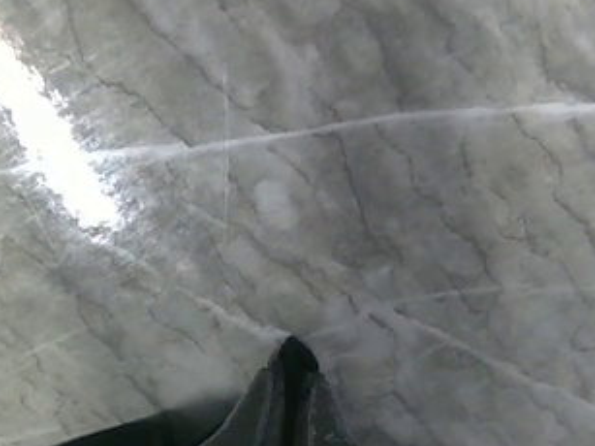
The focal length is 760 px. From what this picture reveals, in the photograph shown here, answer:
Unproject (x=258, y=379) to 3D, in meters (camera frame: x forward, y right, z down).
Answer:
(0.135, -0.007, 0.028)

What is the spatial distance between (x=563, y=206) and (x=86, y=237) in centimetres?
8.9

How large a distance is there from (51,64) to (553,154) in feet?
0.294

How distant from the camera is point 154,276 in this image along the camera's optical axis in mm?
145

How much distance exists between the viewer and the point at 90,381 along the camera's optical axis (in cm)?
15.2

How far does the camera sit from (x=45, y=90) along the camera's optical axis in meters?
0.136

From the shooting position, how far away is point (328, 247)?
14.3 centimetres

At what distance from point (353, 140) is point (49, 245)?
0.196 feet

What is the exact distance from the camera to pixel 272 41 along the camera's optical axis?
0.436 ft

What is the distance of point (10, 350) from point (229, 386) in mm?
44

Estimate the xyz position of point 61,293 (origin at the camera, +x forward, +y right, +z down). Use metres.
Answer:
(0.147, -0.045, 0.014)

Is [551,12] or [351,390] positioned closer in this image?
[551,12]

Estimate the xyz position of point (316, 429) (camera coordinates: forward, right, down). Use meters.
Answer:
(0.106, 0.003, 0.030)

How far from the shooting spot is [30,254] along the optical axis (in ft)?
0.475

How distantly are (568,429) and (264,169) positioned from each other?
8.2cm

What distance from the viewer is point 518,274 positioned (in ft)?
0.469

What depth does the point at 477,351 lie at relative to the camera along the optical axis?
0.148 metres

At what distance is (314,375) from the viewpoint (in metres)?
0.139

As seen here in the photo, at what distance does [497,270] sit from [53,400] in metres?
0.092
